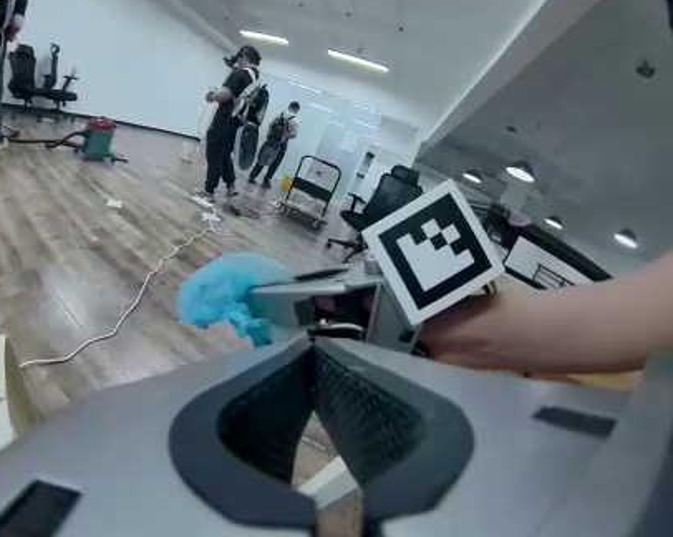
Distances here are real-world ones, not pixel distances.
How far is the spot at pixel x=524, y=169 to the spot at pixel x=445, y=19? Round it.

Roughly 2.8 m

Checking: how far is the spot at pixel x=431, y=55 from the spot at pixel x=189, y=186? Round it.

Roughly 4.6 m

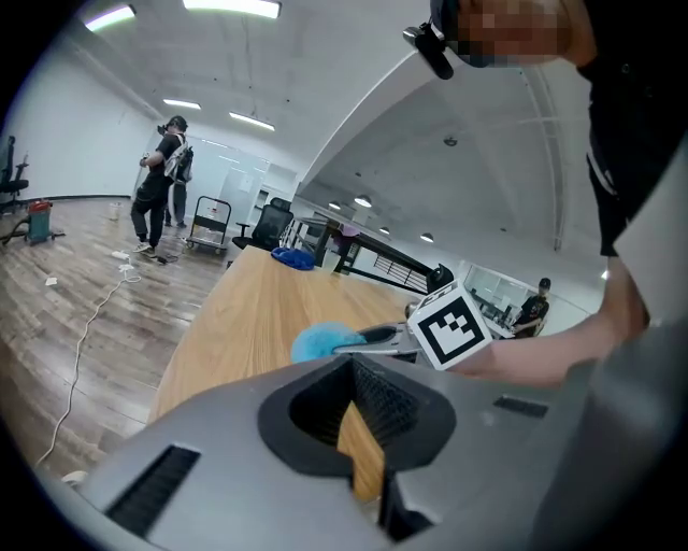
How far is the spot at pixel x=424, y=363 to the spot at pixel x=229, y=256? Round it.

Roughly 2.9 m

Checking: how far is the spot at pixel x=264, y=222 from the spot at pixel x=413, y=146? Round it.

Roughly 3.2 m

